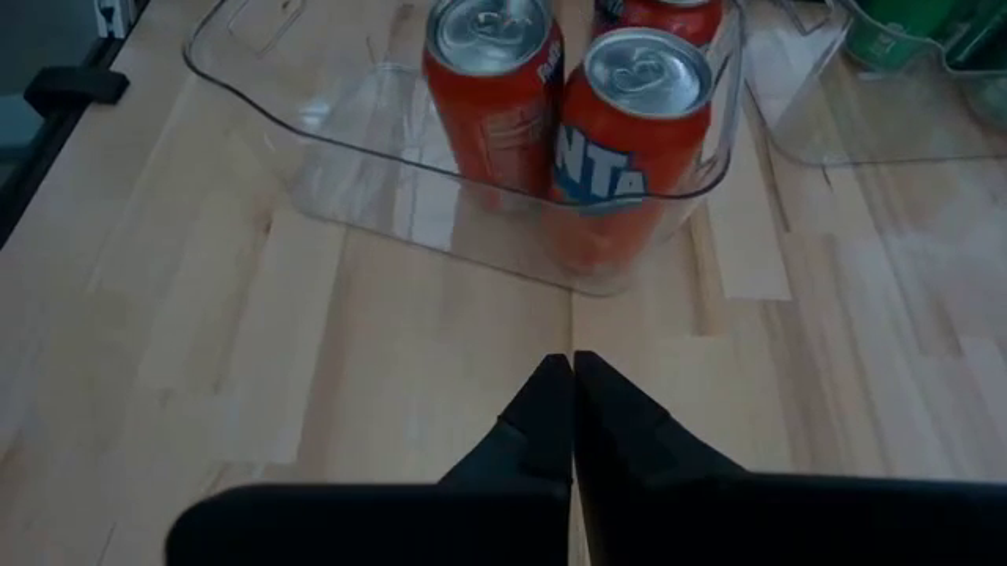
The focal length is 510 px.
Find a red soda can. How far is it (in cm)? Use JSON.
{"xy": [638, 93], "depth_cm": 21.0}
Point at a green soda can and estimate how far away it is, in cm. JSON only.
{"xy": [883, 52], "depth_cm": 39.4}
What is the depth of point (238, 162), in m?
0.341
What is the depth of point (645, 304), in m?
0.304
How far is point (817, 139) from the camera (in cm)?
37.6
